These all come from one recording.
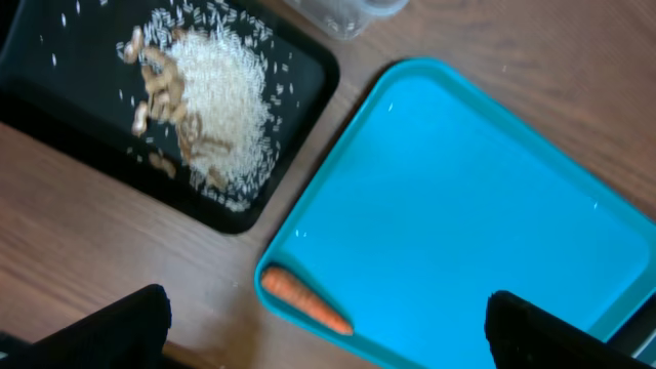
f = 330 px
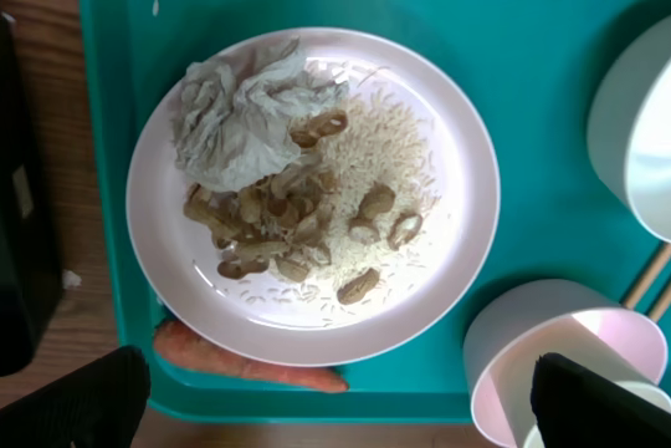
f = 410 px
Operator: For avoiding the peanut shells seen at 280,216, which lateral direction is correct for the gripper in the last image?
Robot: right
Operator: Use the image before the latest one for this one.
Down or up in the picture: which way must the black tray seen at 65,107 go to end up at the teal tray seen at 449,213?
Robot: down
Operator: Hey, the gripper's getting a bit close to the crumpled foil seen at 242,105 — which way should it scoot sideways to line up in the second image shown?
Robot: left
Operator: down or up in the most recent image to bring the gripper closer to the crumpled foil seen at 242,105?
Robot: up
